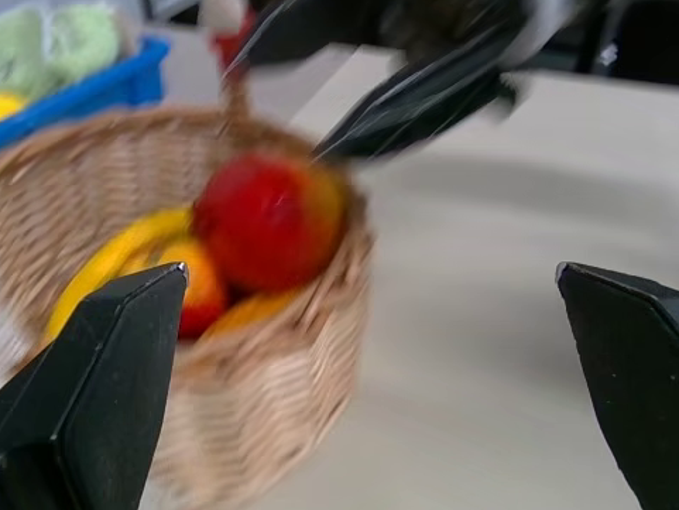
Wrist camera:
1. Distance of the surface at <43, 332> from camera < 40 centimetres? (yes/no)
yes
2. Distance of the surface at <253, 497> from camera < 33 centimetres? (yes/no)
yes
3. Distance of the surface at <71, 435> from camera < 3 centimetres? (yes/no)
no
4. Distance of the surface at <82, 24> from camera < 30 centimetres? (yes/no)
no
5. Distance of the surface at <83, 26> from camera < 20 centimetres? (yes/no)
no
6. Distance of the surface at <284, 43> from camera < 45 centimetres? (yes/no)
yes
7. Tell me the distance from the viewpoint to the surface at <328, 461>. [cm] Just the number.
26.5
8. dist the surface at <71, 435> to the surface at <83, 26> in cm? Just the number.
53.3
